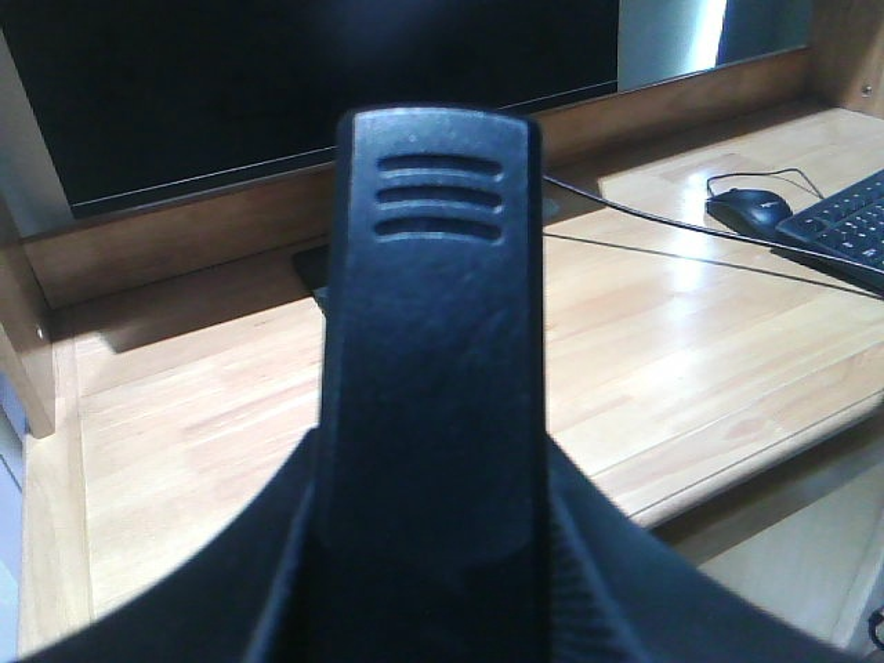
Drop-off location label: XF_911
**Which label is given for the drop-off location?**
XF_911

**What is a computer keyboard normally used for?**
Typing text and commands

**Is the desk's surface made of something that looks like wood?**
Yes, it looks like wood

**Find the distance between the bench seen at (691, 346) and the camera.**
It's 0.597 m away.

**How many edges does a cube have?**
A cube has twelve edges.

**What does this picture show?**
A black gripper part with three slots near its tip is in front of a light wooden desk with a large dark screen, a computer mouse and a keyboard.

**Check the length of the mouse seen at (749, 207).**
Estimated 0.089 m.

